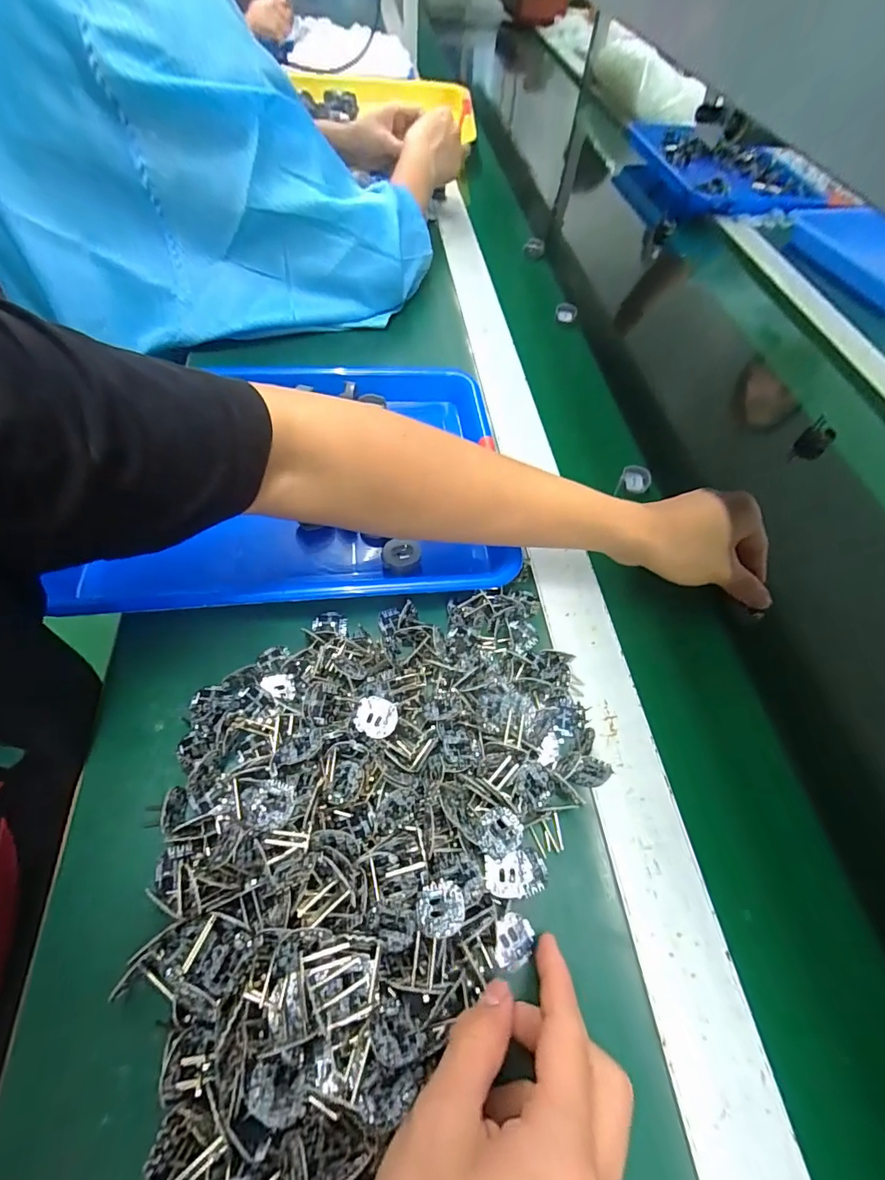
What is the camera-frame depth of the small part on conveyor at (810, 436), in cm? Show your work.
Opposite edges: (824, 419), (790, 458)
Physical size across the line of sight ≈ 5.5 cm
Size in pixels = √((824 − 790)² + (458 − 419)²) = 52 px
Focal length ≈ 470 px
Distance = focal length × physical size ÷ size in pixels = 470 × 5.5 ÷ 52 = 49.7 cm
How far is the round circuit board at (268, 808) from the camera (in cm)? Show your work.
Opposite edges: (241, 804), (295, 804)
Physical size across the line of sight ≈ 2.9 cm
Size in pixels = 295 − 241 = 54 px
Distance = focal length × physical size ÷ size in pixels = 470 × 2.9 ÷ 54 = 25.2 cm
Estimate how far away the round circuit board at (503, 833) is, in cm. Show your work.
Opposite edges: (499, 806), (499, 859)
Physical size across the line of sight ≈ 2.8 cm
Size in pixels = 859 − 806 = 53 px
Distance = focal length × physical size ÷ size in pixels = 470 × 2.8 ÷ 53 = 24.8 cm
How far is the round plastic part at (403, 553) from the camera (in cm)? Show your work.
Opposite edges: (381, 555), (421, 555)
Physical size across the line of sight ≈ 3.0 cm
Size in pixels = 421 − 381 = 40 px
Distance = focal length × physical size ÷ size in pixels = 470 × 3.0 ÷ 40 = 35.2 cm
